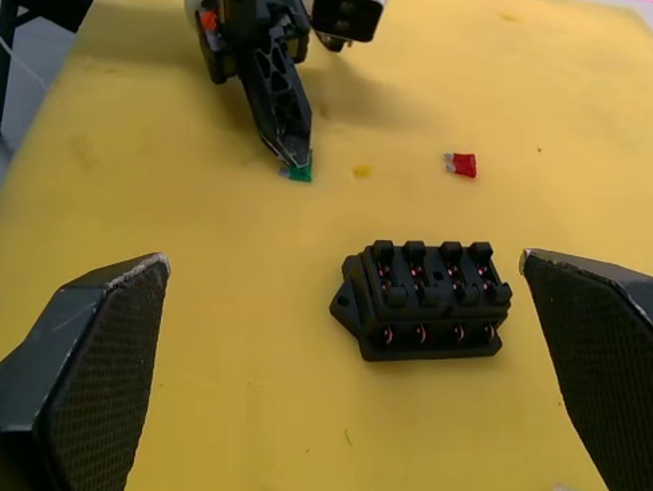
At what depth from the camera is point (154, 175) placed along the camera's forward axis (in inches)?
10.48

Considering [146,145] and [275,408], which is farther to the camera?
[146,145]

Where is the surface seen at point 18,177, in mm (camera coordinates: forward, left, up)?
(247, 150, 33)

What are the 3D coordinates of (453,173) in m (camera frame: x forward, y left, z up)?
(0.322, -0.077, 0.044)

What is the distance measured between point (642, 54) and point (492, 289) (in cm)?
41.6

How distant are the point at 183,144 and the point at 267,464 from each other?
0.571 feet

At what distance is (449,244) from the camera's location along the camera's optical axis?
0.238 meters

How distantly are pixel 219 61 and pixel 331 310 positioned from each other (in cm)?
16.7

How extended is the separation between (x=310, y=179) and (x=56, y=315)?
22.7 centimetres

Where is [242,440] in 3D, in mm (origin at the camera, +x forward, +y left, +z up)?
(194, 31, -71)

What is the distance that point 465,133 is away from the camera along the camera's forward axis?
0.353 m

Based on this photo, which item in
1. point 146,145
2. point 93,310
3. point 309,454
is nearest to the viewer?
point 93,310

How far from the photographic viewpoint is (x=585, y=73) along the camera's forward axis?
0.453 meters

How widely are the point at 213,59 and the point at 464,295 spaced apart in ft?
0.645

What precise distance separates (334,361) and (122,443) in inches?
5.98

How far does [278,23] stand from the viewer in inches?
11.45

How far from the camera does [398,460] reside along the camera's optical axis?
0.663 ft

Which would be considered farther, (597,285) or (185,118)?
(185,118)

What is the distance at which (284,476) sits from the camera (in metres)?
0.189

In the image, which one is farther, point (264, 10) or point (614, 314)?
point (264, 10)

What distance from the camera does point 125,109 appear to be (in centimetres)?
29.4

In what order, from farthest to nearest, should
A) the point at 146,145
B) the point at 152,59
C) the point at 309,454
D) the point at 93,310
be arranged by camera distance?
the point at 152,59 → the point at 146,145 → the point at 309,454 → the point at 93,310

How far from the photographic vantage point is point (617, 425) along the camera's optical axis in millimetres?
77
